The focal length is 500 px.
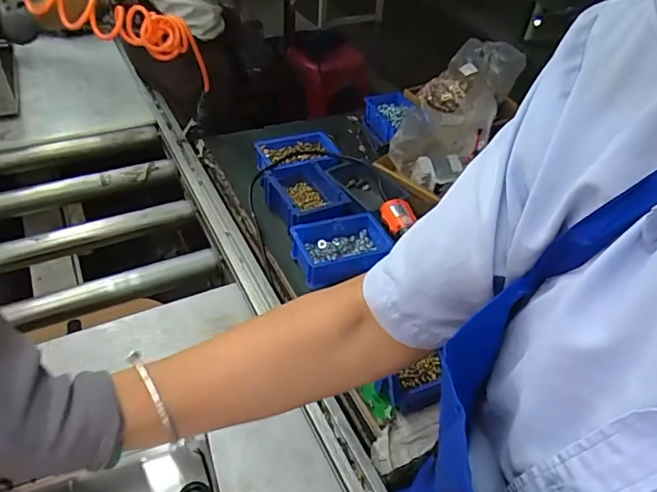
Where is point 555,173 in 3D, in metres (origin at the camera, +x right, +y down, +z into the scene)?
(0.111, -0.036, 0.245)

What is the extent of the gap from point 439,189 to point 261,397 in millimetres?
650

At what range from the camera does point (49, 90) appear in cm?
121.6

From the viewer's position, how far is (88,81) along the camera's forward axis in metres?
1.277

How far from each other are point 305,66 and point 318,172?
1309mm

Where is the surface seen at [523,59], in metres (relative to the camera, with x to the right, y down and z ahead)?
(0.460, -0.441, 1.183)

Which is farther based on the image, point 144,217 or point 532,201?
point 144,217

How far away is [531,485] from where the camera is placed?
0.264m

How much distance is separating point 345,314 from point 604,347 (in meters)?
0.172

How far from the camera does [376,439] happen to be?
60.0cm

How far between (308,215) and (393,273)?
47.3cm

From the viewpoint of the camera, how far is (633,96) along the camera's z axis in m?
0.217

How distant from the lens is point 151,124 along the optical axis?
117.7 cm

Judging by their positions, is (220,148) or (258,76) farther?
(258,76)

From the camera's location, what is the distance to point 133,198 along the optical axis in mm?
1056

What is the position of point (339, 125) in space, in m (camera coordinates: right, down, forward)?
(0.025, -0.277, 1.155)

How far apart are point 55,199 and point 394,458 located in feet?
2.664

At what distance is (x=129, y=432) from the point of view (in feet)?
0.954

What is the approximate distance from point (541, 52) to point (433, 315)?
4.518ft

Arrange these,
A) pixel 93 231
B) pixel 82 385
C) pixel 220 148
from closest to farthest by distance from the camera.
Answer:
pixel 82 385 → pixel 93 231 → pixel 220 148

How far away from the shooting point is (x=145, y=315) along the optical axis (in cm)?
74.4

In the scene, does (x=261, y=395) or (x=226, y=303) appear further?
(x=226, y=303)

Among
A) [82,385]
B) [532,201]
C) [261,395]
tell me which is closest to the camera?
[532,201]
